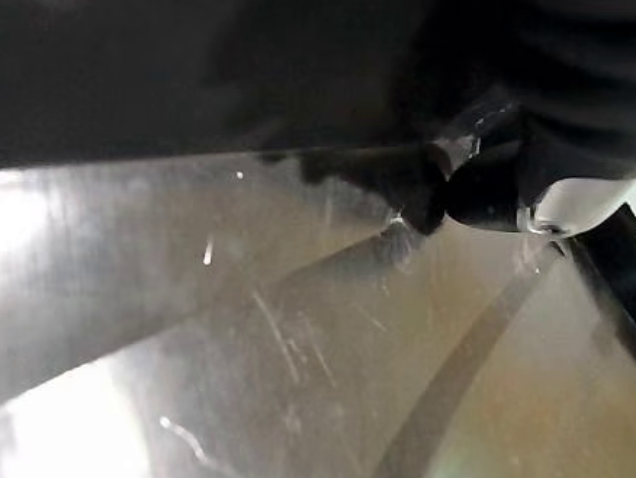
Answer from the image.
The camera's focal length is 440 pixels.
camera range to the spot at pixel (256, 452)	7.8 cm
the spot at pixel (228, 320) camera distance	7.9 cm
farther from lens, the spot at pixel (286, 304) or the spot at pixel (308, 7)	the spot at pixel (286, 304)
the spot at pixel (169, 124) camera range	7.5 cm
